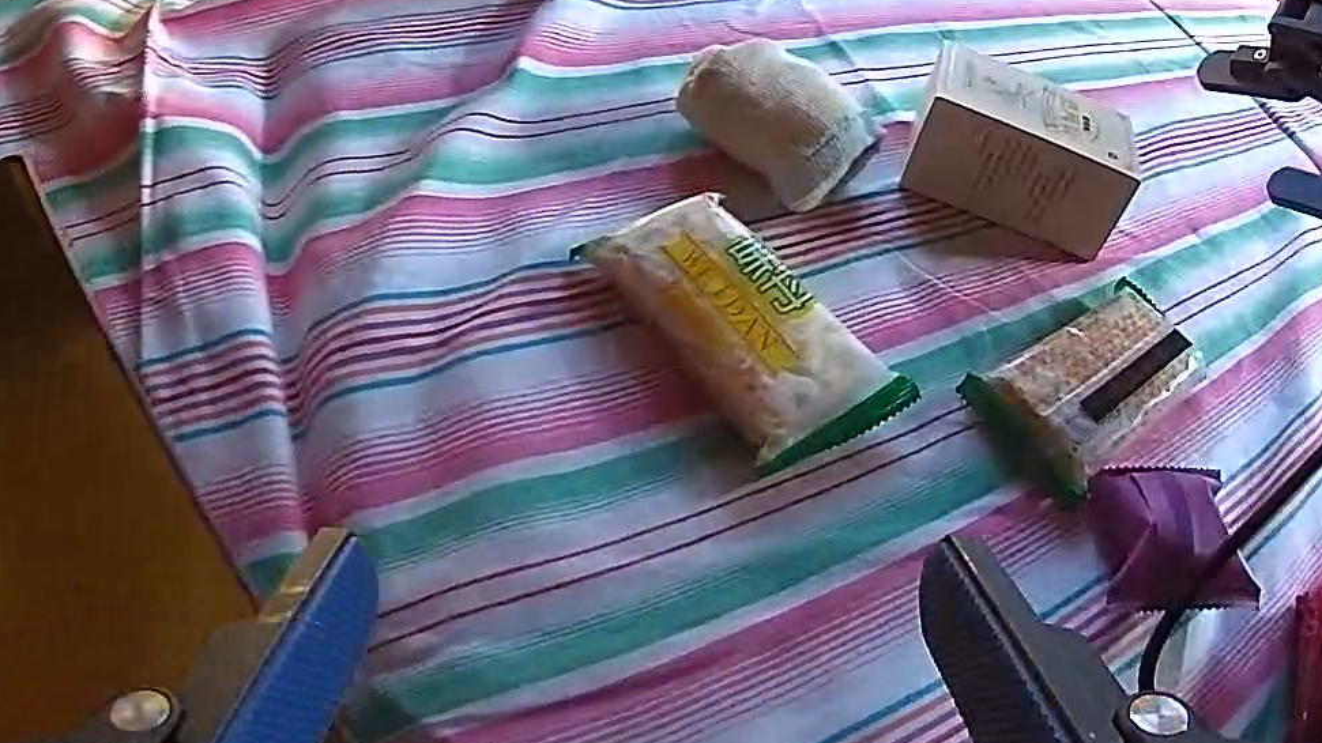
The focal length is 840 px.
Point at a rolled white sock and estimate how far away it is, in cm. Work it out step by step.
Pixel: (778, 120)
Edges: (702, 53), (849, 176)
Apparent size = sqrt((849 - 702)^2 + (176 - 53)^2) = 192 px
Real size ≈ 7.6 cm
Distance from the camera = focal length * real size / apparent size = 840 * 7.6 / 192 = 33.2 cm
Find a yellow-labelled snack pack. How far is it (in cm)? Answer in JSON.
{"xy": [750, 331], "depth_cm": 25.8}
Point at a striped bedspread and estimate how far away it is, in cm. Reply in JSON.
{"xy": [516, 174], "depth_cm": 32.2}
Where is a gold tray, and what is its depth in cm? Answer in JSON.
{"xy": [12, 310], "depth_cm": 25.2}
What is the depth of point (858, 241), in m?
0.324
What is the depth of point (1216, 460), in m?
0.272
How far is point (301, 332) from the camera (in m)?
0.267
